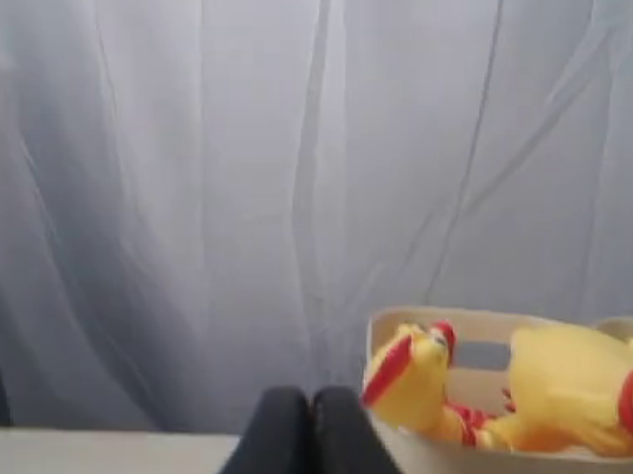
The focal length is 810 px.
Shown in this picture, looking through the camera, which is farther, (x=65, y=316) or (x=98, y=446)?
(x=65, y=316)

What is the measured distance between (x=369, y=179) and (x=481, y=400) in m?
0.261

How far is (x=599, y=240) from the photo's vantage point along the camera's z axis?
0.857 meters

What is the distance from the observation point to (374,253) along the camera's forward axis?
864 mm

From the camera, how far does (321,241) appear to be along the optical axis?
86.3 cm

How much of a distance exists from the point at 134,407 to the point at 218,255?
247 millimetres

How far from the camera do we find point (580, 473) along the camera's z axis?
44.8 centimetres

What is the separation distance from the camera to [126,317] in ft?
3.051

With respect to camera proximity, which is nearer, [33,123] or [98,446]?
[98,446]

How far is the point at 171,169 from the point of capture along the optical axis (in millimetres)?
856

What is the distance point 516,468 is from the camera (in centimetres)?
44.7

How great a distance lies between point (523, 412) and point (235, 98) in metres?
0.450

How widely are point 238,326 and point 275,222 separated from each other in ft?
0.419

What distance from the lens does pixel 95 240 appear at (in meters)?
0.900

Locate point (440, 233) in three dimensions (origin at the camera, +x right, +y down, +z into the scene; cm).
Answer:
(13.0, -0.4, 85.7)

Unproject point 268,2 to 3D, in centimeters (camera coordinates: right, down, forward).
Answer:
(-4.7, -23.2, 80.1)

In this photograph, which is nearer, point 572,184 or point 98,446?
point 98,446

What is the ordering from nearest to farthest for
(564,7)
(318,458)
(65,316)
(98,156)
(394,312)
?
(318,458) < (394,312) < (564,7) < (98,156) < (65,316)

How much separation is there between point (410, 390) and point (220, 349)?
0.543 meters

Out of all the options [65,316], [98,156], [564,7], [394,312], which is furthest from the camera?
[65,316]

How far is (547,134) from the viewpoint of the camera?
82.8 cm

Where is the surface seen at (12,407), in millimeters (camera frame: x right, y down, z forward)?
(-378, 211, 1013)

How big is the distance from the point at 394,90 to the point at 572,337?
375 millimetres
